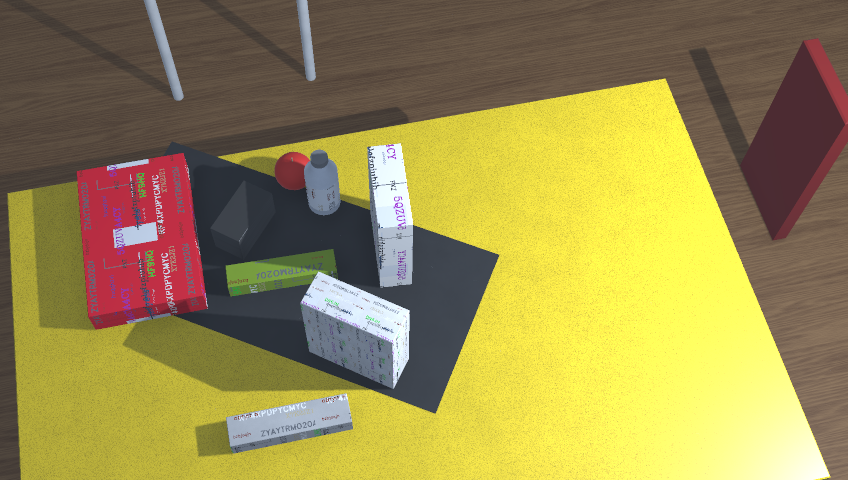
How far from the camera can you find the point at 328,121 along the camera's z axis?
3033mm

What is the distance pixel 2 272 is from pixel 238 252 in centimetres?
119.6

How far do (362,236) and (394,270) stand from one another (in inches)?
5.08

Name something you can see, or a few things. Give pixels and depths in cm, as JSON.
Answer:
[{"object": "box", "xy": [279, 272], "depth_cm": 183.6}]

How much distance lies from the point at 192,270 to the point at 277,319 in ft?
0.54

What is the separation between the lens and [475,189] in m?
1.97

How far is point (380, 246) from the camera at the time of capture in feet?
5.69

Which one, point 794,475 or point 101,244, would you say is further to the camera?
point 101,244

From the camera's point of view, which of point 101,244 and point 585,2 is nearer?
point 101,244

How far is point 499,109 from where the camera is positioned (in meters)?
2.06

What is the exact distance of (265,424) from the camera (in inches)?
67.13

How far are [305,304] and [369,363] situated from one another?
162mm

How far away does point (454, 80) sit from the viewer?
3111 millimetres

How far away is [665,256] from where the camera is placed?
6.257 ft

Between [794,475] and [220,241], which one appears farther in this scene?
[220,241]

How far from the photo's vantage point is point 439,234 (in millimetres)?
1919

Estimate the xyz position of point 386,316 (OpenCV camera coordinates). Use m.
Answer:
(-0.057, 0.116, 1.630)

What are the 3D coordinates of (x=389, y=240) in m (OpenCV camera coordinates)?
(-0.055, 0.001, 1.722)
